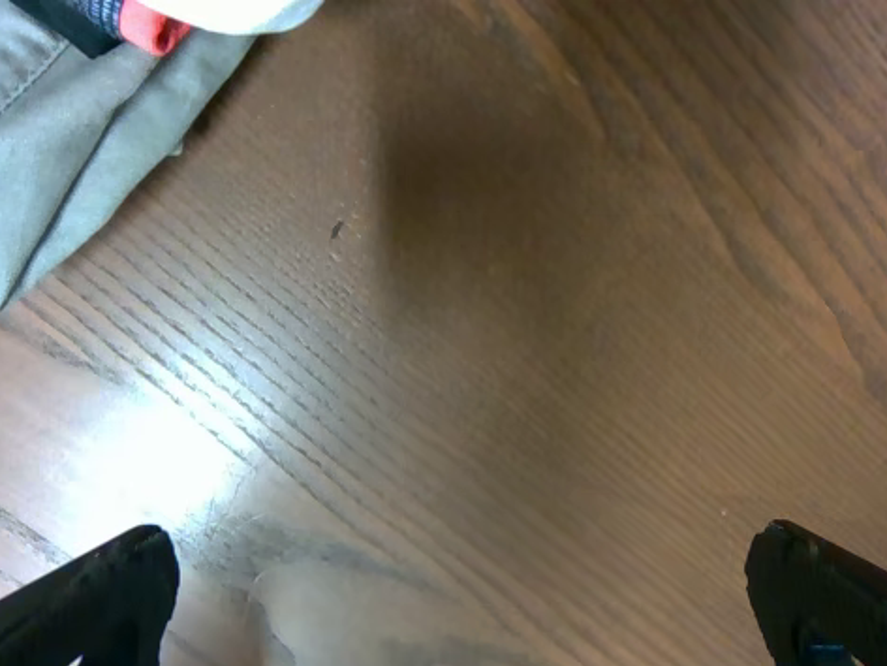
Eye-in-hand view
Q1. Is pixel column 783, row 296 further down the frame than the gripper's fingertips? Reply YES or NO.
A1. NO

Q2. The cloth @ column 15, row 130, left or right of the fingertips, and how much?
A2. Left 4.7 in

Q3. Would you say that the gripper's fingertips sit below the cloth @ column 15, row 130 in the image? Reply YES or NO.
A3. YES

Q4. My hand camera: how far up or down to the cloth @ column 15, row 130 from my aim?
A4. Up 2.0 in

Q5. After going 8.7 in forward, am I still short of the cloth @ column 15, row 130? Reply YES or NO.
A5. NO

